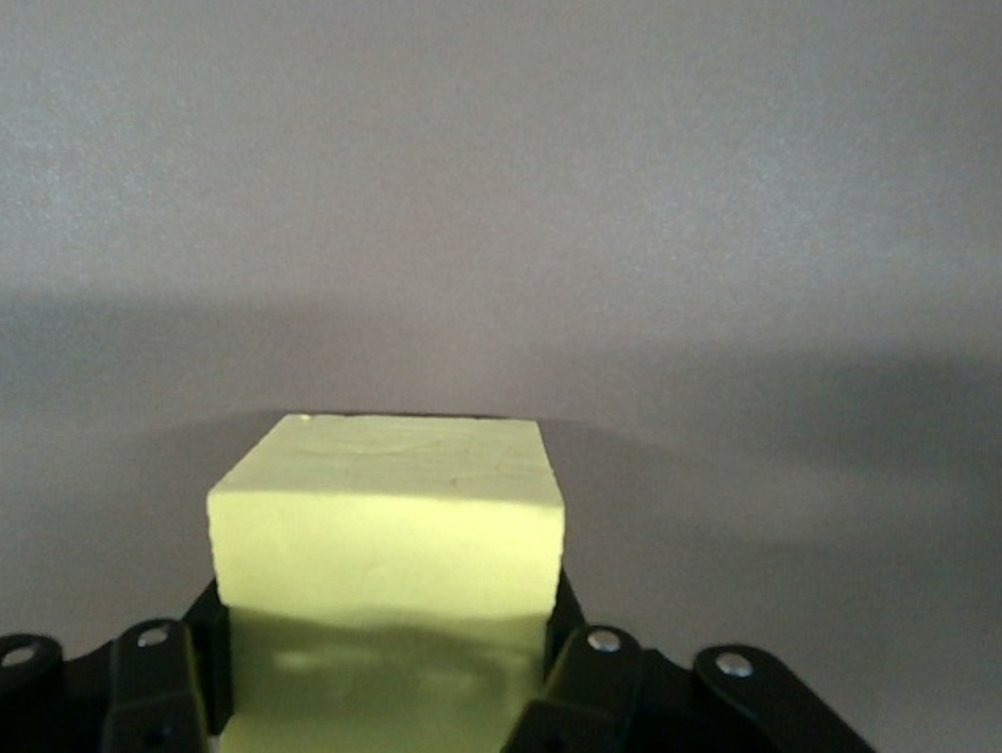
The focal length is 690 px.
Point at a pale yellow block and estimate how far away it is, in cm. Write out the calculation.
Location: (386, 548)
Endpoints: (220, 584), (554, 584)
Apparent size = 554 - 220 = 334 px
Actual size ≈ 6.0 cm
Depth = focal length × actual size / apparent size = 690 × 6.0 / 334 = 12.4 cm
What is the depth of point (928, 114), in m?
0.182
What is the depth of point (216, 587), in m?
0.133
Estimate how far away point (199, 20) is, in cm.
18.2
